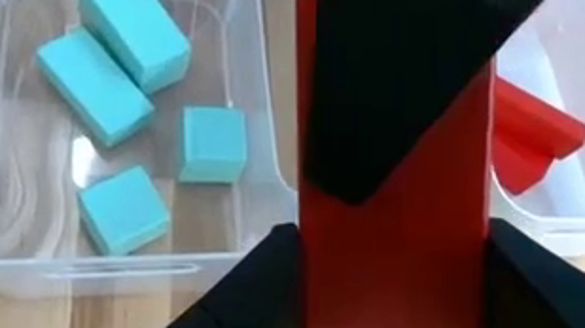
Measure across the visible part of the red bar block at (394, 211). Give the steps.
Physical size: about 2.9 cm
Edges: (299, 208), (486, 214)
Size in pixels = sqrt((486 - 299)^2 + (214 - 208)^2) = 187 px
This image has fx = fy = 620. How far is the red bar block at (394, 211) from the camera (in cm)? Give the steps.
Distance = focal length * physical size / size in pixels = 620 * 2.9 / 187 = 9.6 cm
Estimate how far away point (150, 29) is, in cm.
31.8
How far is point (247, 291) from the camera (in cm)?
7.9
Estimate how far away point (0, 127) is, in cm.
30.5
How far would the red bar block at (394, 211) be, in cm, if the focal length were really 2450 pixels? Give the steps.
Distance = focal length * physical size / size in pixels = 2450 * 2.9 / 187 = 38.0 cm
